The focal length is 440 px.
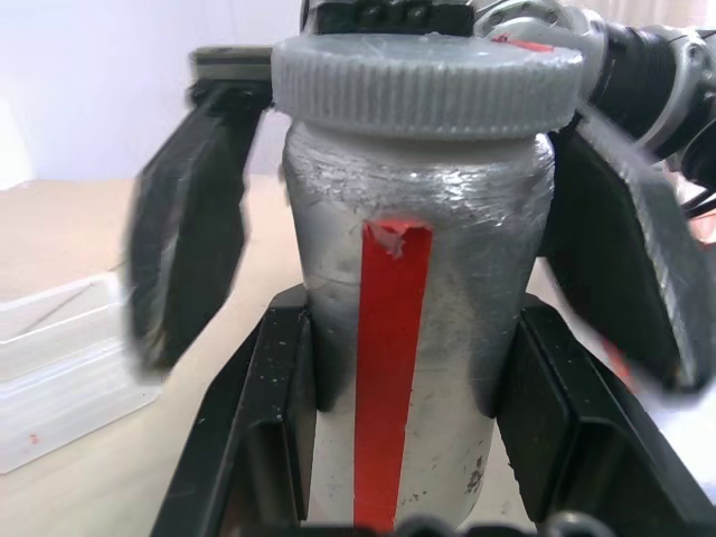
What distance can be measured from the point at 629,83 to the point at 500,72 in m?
0.162

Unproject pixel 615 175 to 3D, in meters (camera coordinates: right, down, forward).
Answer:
(0.038, -0.014, 0.064)

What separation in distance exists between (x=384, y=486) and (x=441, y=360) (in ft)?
0.104

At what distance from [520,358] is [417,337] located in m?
0.021

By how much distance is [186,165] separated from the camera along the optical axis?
0.217ft

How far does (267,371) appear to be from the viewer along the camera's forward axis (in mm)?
64

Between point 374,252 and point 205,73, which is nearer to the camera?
point 374,252

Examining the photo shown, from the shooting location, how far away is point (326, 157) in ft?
0.198

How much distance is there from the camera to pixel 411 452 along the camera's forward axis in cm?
7.9

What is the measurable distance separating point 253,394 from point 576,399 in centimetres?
4.4

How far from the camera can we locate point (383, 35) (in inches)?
2.70

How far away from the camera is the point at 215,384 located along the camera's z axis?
0.210 ft

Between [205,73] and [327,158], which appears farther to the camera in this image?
[205,73]

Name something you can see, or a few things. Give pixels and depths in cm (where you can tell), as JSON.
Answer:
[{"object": "grey ribbed lid", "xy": [432, 85], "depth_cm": 5.3}, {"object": "clear plastic box", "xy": [60, 375]}, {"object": "jar", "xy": [415, 337], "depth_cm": 6.6}]

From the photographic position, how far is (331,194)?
0.061 meters

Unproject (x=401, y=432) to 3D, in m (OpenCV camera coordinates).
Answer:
(0.007, 0.028, 0.076)

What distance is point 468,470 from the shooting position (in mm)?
89
